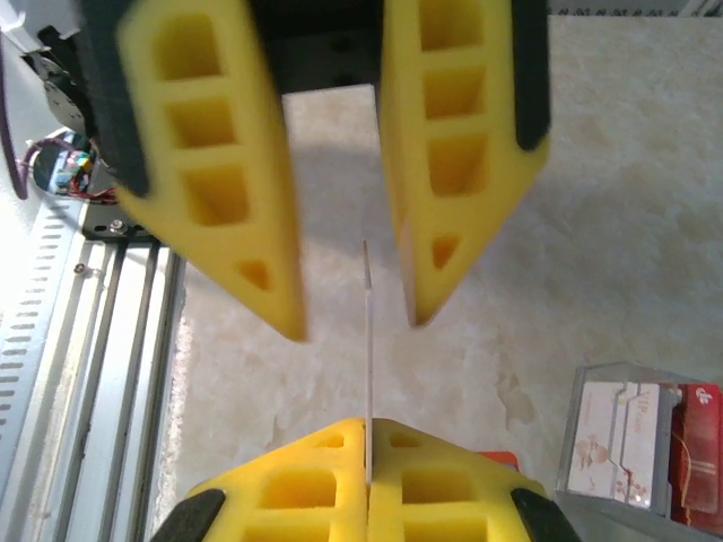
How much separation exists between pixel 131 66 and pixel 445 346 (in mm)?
340

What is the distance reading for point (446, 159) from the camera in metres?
0.081

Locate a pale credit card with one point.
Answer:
(368, 339)

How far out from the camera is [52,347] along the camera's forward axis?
1.175ft

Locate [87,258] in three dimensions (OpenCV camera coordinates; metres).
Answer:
(-0.247, -0.016, 0.397)

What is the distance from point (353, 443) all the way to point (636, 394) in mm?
324

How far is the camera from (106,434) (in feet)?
1.086

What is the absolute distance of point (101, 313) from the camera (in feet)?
1.229

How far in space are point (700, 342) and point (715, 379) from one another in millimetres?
33

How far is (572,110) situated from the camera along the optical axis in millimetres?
521

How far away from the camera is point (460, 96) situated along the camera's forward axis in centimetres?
7.9

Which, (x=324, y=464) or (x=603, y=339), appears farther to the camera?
(x=603, y=339)

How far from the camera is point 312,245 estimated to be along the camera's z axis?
1.365ft

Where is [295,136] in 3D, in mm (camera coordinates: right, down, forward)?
(-71, -150, 478)

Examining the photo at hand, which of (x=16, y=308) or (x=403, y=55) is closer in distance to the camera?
(x=403, y=55)

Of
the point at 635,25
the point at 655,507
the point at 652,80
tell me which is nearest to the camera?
the point at 655,507

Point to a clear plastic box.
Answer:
[644,452]

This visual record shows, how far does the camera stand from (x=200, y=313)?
1.247ft
